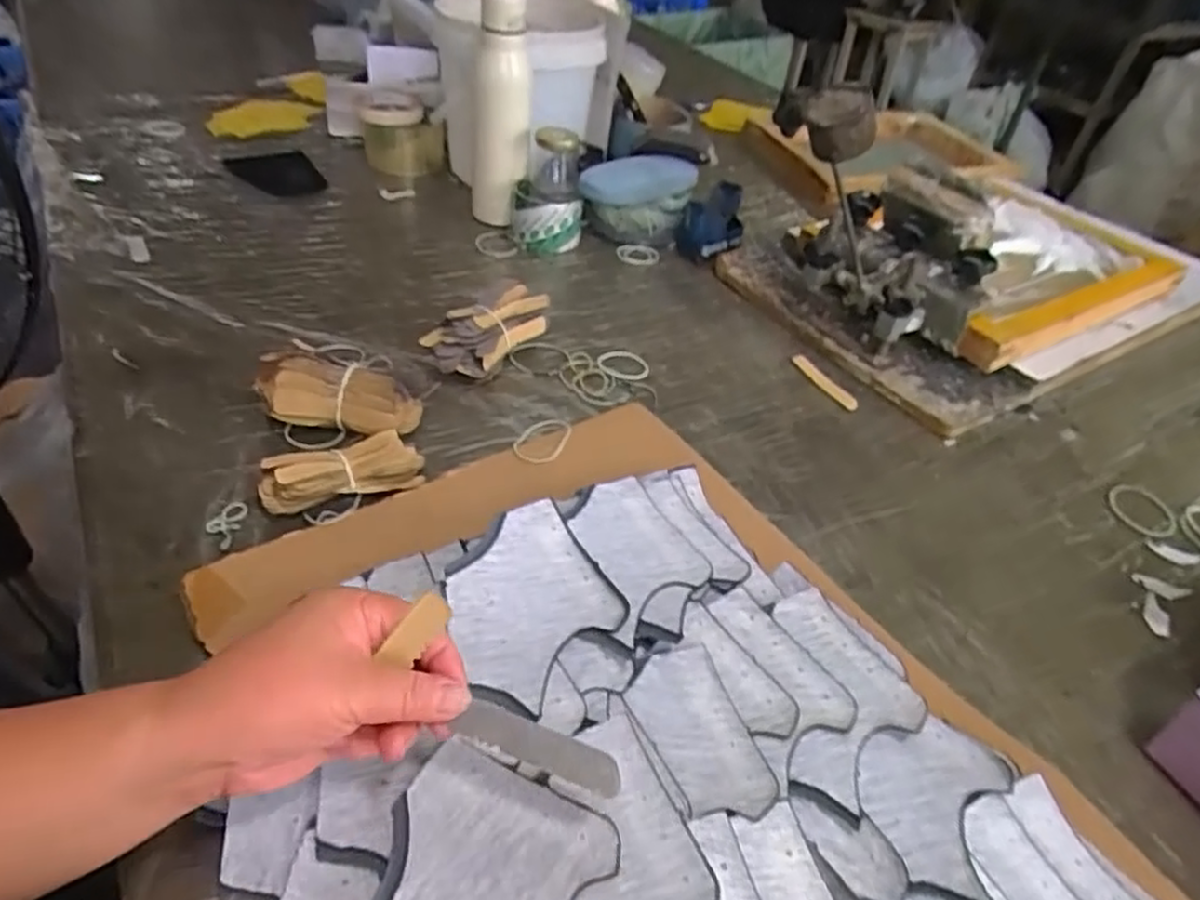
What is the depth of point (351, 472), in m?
0.505
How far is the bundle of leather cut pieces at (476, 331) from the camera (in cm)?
66.2
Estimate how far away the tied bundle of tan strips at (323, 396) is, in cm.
56.3
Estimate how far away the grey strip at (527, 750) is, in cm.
32.0
